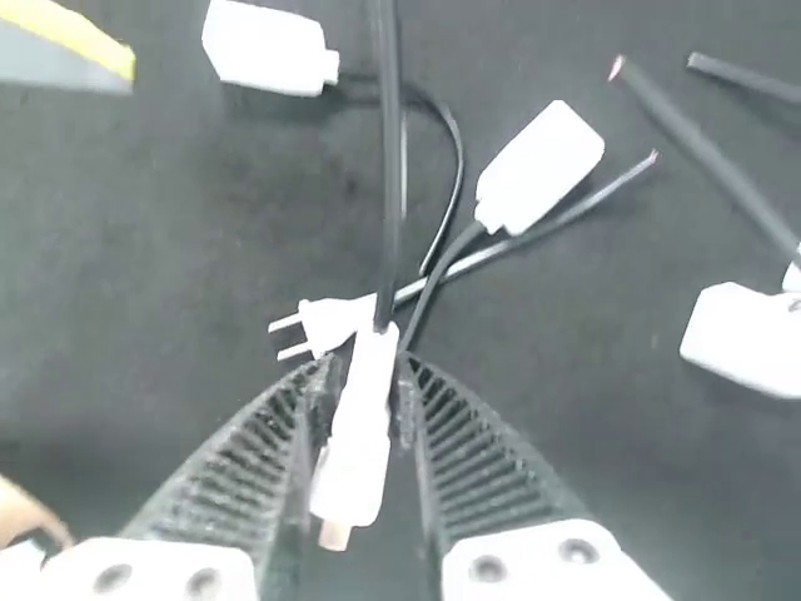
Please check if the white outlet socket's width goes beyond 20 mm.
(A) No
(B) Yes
B
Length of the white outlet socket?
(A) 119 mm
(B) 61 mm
B
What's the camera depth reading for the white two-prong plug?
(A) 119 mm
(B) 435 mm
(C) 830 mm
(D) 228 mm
A
